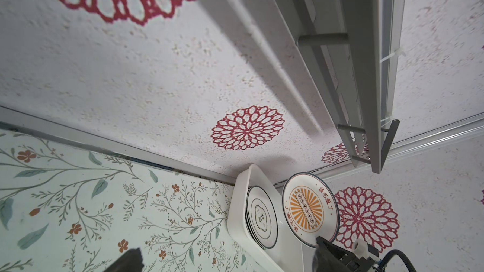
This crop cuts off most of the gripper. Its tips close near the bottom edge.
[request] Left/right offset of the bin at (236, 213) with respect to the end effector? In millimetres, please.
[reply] Right: 31 mm
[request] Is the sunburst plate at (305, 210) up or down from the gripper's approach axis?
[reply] Down
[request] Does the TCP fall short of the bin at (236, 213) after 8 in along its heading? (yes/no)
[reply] Yes
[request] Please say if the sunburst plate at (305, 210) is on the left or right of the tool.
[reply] Right
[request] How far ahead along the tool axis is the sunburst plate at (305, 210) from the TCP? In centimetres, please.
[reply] 30.4 cm
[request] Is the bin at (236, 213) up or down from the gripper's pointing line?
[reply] Down
